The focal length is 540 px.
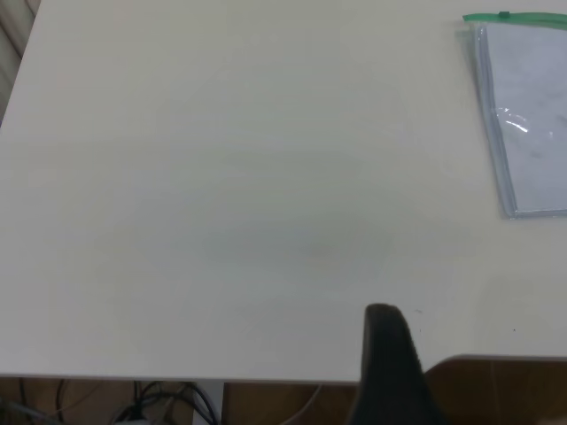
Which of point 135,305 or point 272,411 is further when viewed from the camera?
point 272,411

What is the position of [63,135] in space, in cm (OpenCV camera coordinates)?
(-23.0, -8.6, 55.7)

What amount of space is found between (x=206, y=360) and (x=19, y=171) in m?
0.271

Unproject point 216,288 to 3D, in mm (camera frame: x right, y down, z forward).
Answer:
(-65, 62, 485)

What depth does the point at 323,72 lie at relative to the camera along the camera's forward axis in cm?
58.9

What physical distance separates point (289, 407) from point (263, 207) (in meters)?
0.830

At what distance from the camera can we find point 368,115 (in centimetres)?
56.4

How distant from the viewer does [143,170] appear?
538 mm

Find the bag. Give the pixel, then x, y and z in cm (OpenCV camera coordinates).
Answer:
(532, 116), at (24.5, -10.4, 55.5)

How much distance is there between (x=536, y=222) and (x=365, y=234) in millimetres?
159

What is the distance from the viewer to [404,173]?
533 mm

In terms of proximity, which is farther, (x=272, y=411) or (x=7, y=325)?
(x=272, y=411)

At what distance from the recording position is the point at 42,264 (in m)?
0.497

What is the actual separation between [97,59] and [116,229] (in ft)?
0.691

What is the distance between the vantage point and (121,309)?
18.81 inches

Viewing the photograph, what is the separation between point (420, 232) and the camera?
506 millimetres

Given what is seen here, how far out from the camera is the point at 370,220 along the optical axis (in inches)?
20.15

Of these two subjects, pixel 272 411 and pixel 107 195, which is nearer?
pixel 107 195
